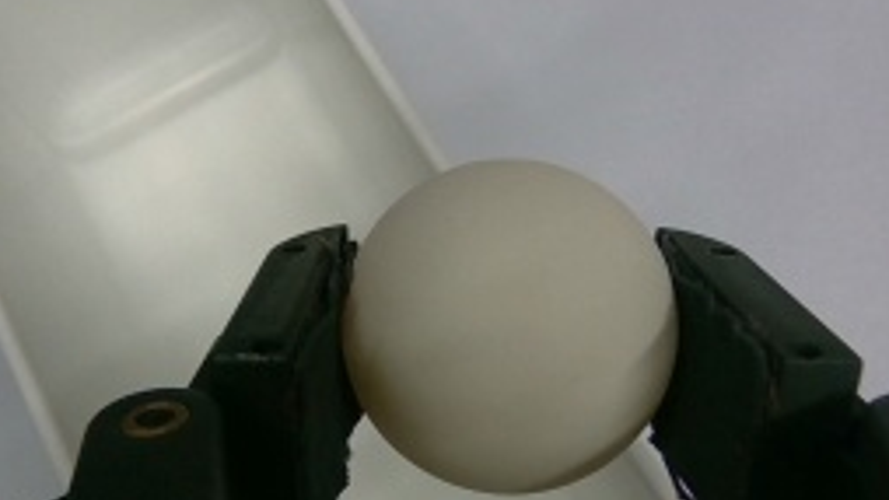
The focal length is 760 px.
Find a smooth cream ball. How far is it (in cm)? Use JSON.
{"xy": [509, 312], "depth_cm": 8.1}
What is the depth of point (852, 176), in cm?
25.0
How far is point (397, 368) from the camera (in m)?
0.08
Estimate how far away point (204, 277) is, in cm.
24.9
